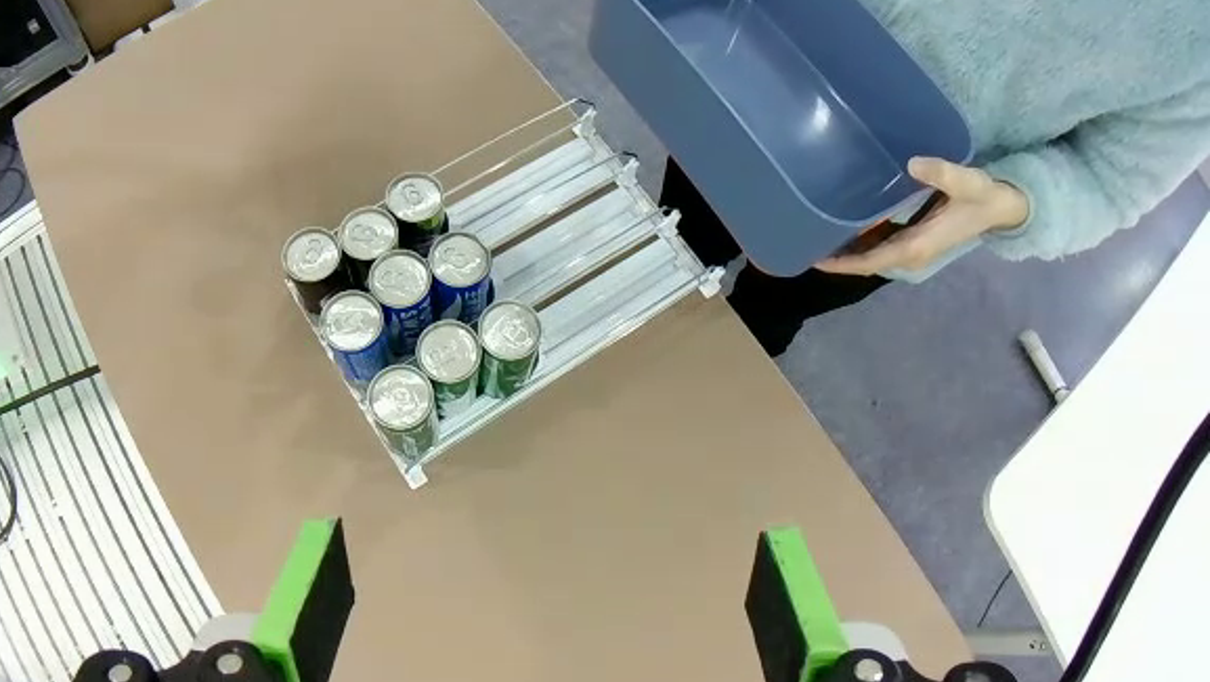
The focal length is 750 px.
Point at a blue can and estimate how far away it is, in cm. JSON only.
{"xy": [355, 332], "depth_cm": 59.0}
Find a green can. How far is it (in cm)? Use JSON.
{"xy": [508, 328], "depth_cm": 60.4}
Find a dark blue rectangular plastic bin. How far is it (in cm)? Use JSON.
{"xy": [787, 103], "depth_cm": 60.3}
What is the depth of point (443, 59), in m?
0.86
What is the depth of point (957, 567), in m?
1.65
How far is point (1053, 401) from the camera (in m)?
1.81
